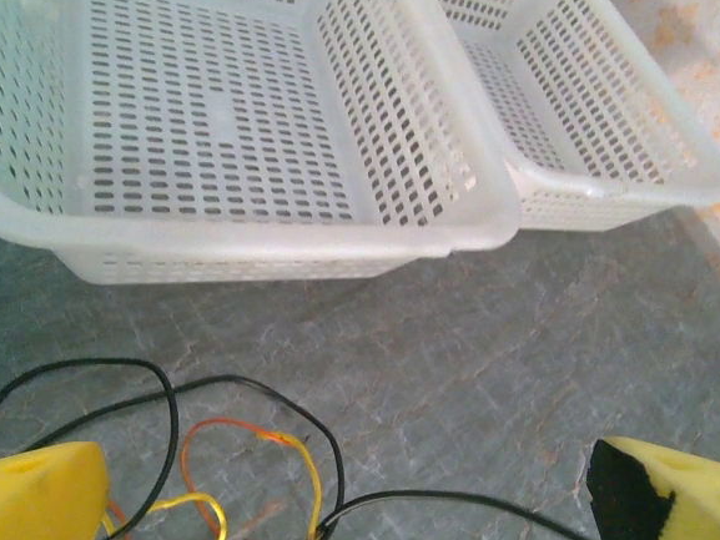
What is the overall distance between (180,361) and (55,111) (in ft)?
0.522

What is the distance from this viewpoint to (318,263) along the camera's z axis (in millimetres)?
267

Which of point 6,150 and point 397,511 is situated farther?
point 397,511

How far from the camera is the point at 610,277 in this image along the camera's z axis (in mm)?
463

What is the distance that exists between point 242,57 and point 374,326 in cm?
24.5

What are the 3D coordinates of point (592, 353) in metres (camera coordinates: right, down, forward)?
(0.187, 0.067, 0.400)

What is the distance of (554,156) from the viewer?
0.519m

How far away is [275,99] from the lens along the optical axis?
0.392 meters

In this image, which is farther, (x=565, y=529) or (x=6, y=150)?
(x=565, y=529)

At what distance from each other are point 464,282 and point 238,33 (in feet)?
0.916

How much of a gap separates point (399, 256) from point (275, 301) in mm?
108

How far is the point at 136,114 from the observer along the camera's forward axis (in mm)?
325

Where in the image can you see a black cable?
(172, 407)

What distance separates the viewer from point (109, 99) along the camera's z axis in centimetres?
32.1

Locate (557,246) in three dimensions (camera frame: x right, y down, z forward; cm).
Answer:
(17.9, -2.1, 45.4)

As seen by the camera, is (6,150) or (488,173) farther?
(488,173)

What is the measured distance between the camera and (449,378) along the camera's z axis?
1.082ft

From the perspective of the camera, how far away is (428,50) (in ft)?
1.097
